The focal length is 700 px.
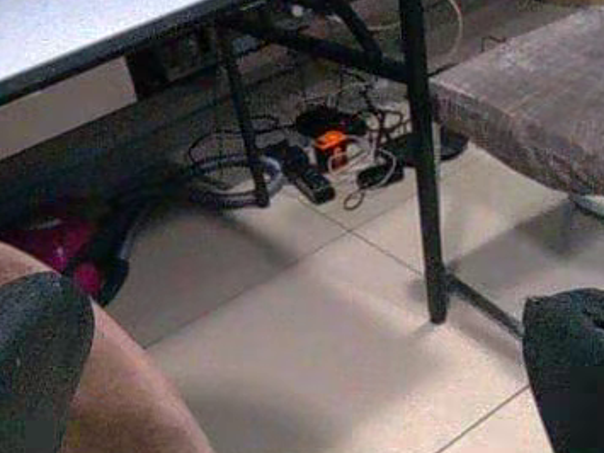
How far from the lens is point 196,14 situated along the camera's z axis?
0.693 meters

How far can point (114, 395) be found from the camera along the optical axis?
36.0 cm

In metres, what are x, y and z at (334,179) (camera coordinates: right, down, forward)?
(0.075, -0.109, 1.652)

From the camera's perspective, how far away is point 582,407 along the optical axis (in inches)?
3.37

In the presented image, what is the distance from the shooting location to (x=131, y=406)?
0.359m

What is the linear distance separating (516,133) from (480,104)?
78 mm

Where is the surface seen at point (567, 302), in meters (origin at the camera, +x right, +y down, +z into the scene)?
(0.038, 0.011, 0.102)

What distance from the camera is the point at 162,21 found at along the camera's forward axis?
2.208ft

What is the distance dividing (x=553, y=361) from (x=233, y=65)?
4.522ft

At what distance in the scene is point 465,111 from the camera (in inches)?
40.70

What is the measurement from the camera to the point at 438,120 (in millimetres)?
1101

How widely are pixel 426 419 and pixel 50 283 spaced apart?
104.8 centimetres

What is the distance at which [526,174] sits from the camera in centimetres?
96.9

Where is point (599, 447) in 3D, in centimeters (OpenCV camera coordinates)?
(3.5, 2.6, 8.2)

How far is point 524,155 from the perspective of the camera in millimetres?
955

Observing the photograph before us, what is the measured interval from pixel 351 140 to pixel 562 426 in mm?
1635

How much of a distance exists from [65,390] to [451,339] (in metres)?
1.156
